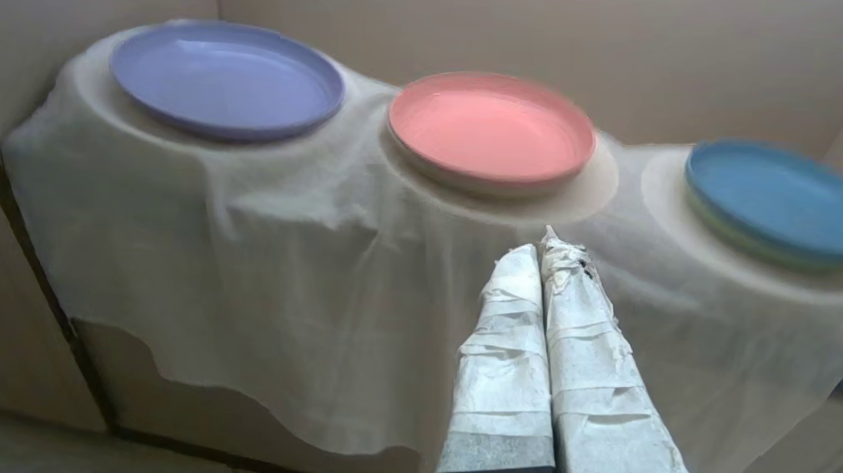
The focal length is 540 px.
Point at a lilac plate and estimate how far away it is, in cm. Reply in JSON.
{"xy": [228, 79], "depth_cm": 51.0}
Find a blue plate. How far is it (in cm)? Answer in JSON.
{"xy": [770, 191], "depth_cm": 55.6}
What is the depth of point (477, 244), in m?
0.45
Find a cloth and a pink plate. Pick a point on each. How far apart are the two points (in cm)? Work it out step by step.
Cloth: at (280, 258), depth ≈ 44.8 cm
Pink plate: at (484, 125), depth ≈ 52.3 cm
Offset in the image plane ≈ 21.6 cm
Depth offset = 52.3 - 44.8 = 7.5 cm
Distance = sqrt(offset in the image plane^2 + depth offset^2) = sqrt(21.6^2 + 7.5^2) = 22.9 cm
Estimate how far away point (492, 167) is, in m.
0.47
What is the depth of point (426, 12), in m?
0.65
